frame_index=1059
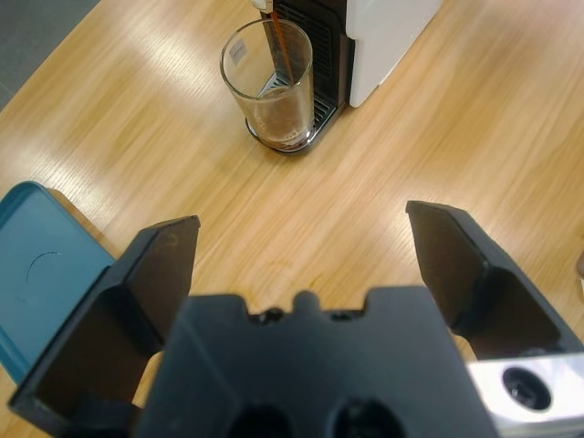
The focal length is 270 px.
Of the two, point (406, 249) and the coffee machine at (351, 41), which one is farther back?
point (406, 249)
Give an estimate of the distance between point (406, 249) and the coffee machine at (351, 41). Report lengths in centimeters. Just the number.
19.4
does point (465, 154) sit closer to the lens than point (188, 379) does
No
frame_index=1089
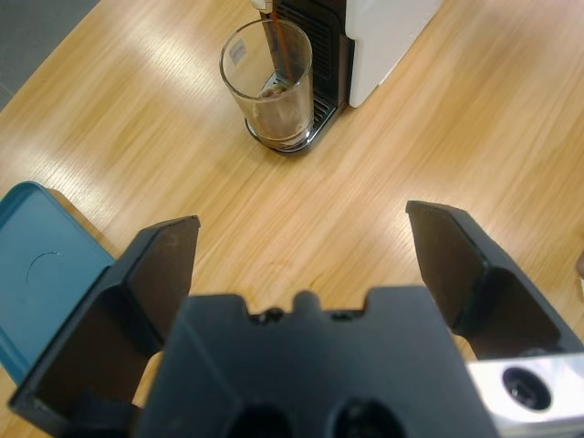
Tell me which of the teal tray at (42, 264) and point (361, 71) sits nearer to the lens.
point (361, 71)
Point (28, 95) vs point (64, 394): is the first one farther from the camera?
Yes
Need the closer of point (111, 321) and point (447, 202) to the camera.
point (111, 321)
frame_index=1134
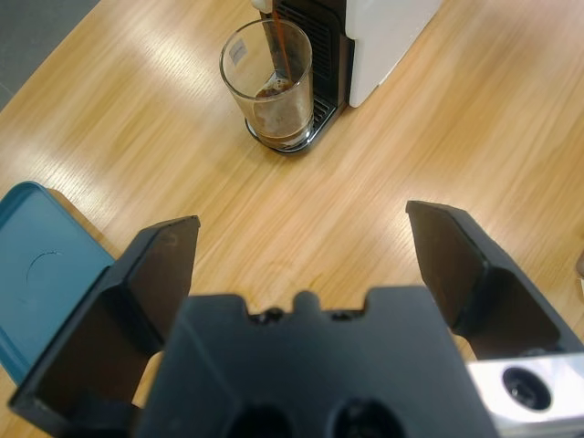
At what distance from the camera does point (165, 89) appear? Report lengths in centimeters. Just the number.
34.3
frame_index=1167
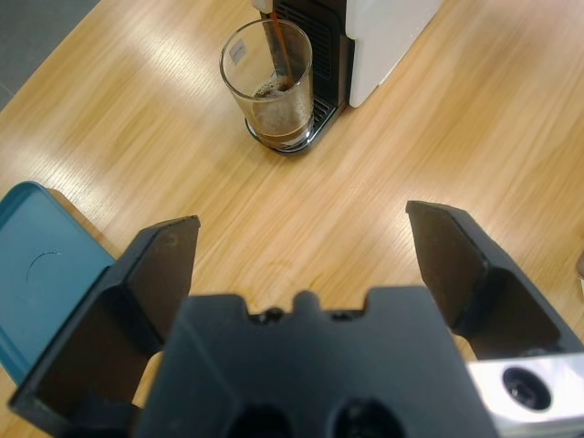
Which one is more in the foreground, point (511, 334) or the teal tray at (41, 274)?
point (511, 334)
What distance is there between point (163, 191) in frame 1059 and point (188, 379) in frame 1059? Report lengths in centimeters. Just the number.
31.8
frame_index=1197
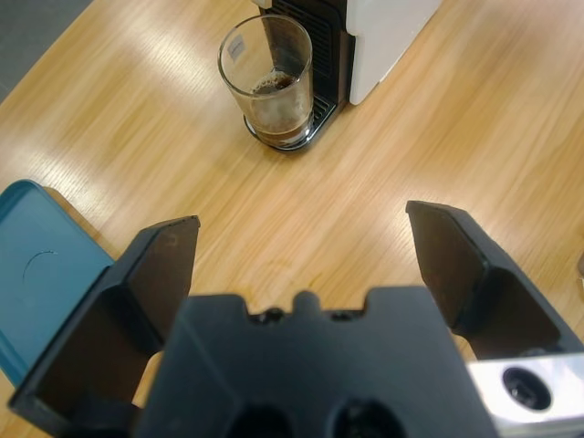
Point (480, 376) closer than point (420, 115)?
Yes
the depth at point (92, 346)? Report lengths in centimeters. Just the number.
6.5
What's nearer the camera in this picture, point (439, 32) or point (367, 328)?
point (367, 328)
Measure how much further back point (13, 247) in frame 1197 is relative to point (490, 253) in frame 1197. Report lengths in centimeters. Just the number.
24.4
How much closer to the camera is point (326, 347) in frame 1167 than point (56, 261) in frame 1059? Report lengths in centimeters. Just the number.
26.8
